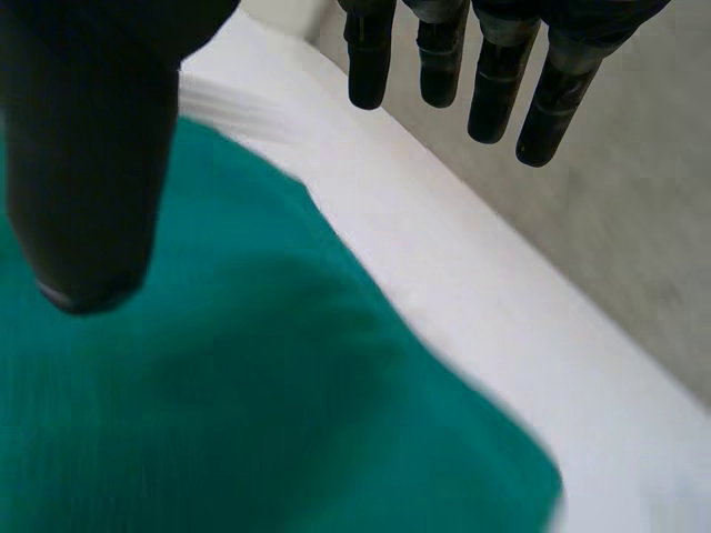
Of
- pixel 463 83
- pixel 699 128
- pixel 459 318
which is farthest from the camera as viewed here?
pixel 463 83

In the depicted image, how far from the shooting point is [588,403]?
1.135 ft

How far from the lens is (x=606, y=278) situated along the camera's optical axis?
1.940ft

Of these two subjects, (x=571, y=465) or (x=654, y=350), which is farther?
(x=654, y=350)

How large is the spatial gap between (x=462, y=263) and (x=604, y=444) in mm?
185

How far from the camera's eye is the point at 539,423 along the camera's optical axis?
28.9cm

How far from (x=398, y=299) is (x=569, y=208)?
41.9 cm

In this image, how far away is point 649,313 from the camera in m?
0.562

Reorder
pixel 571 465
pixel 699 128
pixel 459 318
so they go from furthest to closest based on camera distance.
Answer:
1. pixel 699 128
2. pixel 459 318
3. pixel 571 465

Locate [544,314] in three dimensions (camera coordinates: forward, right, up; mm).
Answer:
(435, 192, -52)

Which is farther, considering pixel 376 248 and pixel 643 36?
pixel 643 36

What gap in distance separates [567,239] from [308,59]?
1.666ft

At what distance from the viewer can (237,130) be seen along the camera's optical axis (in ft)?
1.265

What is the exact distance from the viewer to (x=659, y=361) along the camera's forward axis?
1.786 ft

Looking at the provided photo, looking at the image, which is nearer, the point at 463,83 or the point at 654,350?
the point at 654,350

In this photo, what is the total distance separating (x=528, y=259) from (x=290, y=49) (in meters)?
0.515

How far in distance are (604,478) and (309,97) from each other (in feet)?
1.667

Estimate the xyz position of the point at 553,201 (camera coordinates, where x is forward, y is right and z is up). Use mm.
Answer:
(625, 290, 88)

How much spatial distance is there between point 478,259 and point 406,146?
26.4 cm

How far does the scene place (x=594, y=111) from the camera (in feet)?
1.902

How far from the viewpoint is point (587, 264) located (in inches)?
23.82

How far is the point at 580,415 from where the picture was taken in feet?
1.065

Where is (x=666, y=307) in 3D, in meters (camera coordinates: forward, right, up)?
(0.550, 0.399, -0.056)
